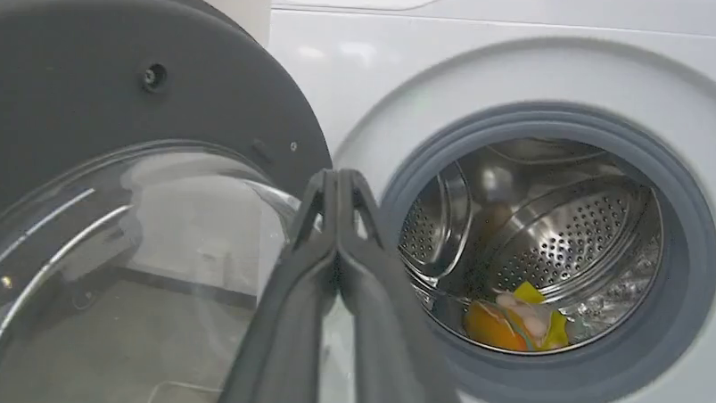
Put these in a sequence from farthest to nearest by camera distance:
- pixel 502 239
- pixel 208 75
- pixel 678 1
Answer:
pixel 502 239 > pixel 678 1 > pixel 208 75

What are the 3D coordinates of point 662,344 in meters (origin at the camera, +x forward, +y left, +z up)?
(0.463, -0.308, -0.145)

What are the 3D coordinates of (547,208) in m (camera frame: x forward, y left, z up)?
(0.775, -0.328, -0.011)

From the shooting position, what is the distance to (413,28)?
41.2 cm

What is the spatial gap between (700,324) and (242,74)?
49.3cm

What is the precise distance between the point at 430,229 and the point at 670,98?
512 mm

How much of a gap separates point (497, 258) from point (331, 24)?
577 mm

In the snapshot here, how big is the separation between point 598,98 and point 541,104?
50mm

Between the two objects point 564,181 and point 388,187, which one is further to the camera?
point 564,181

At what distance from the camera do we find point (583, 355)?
53.1cm

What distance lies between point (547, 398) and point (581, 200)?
366mm

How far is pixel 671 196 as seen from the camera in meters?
0.41

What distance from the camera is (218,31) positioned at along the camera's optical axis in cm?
24.8

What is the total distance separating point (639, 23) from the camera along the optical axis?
373 millimetres

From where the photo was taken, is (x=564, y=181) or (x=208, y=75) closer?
(x=208, y=75)

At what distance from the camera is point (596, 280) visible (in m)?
0.73

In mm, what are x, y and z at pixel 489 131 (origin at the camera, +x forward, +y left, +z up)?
(432, -128, 69)

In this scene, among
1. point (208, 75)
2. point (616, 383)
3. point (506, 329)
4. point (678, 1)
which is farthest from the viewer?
point (506, 329)

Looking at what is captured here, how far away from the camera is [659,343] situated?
18.22 inches

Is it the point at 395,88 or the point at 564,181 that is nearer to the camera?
the point at 395,88

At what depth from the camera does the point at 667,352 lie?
1.525 feet

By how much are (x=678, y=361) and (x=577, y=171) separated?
342 mm

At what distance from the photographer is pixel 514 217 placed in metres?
0.81
